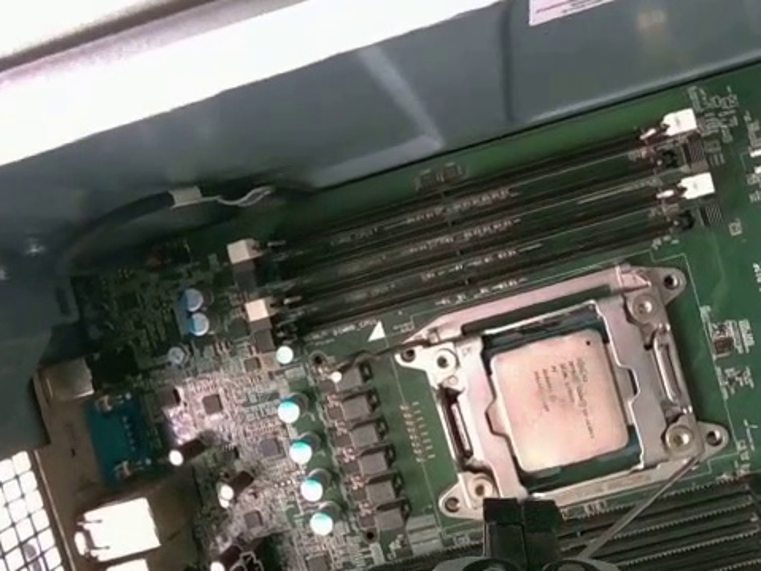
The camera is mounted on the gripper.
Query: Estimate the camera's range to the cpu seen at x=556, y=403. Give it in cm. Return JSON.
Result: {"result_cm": 21.0}
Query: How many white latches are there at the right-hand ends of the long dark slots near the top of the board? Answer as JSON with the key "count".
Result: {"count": 2}
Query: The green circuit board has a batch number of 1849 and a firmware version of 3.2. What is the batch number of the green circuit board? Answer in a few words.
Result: Batch number 1849
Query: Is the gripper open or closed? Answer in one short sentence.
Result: The gripper is closed.
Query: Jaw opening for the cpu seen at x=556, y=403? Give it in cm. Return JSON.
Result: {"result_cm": 4.0}
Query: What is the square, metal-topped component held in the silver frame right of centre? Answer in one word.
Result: CPU
